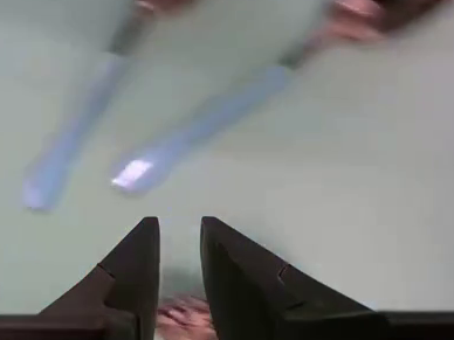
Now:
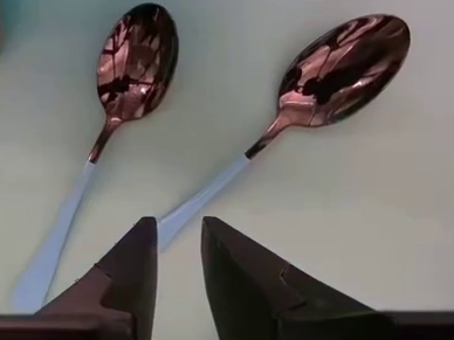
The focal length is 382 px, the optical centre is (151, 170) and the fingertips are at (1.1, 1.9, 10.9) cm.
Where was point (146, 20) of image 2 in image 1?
out of view
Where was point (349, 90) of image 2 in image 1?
out of view
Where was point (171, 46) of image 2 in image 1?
out of view
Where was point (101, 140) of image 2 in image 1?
[127, 29]
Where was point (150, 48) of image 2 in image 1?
out of view
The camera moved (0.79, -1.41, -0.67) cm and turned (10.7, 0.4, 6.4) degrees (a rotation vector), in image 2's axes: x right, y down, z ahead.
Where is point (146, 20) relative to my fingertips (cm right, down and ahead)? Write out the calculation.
Match in image 1: out of view, so can't triangulate
Depth ≈ 15.2 cm
Right of the camera = (x − centre x) × depth / focal length = (146 − 151) × 15.2 / 382 = -0.2 cm
Down from the camera = (y − centre y) × depth / focal length = (20 − 170) × 15.2 / 382 = -6.0 cm
Offset = (right, down, depth) − fingertips = (-0.2, -6.0, 15.2) − (1.1, 1.9, 10.9) = (-1.3, -7.9, 4.3) cm
Between the fingers? no
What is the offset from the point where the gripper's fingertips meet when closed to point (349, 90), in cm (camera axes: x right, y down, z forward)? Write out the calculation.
Match in image 1: out of view, so can't triangulate
Depth ≈ 15.2 cm
Right of the camera = (x − centre x) × depth / focal length = (349 − 151) × 15.2 / 382 = 7.9 cm
Down from the camera = (y − centre y) × depth / focal length = (90 − 170) × 15.2 / 382 = -3.2 cm
Offset = (right, down, depth) − fingertips = (7.9, -3.2, 15.2) − (1.1, 1.9, 10.9) = (6.8, -5.1, 4.3) cm
Between the fingers? no
